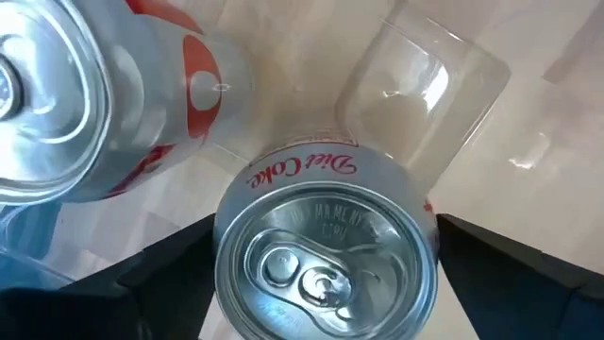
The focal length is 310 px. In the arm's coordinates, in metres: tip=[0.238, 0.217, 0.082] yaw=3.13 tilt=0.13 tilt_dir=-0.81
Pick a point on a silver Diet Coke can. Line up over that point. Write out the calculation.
Silver Diet Coke can: at (325, 255)
Where the gripper would land: (332, 226)
Error right in the picture ≈ -0.002 m
Error up in the picture ≈ 0.006 m (measured parallel to the ground, though from here the point appears below the landing spot)
Picture right, in the arm's axes = (cos(yaw), sin(yaw)) = (cos(3.13), sin(3.13)) = (-1.000, 0.012)
Picture up, in the arm's axes = (-sin(yaw), cos(yaw)) = (-0.012, -1.000)
Move = error right × picture right + error up × picture up = -0.002 × (-1.000, 0.012) + 0.006 × (-0.012, -1.000) = (0.002, -0.006) m
New position = tip + move = (0.238, 0.217) + (0.002, -0.006) = (0.240, 0.211) m
Length of the move = √(0.002² + (-0.006)²) = 0.006 m
Lined up before moving (within 0.02 m)? 0.006 < 0.02, so yes
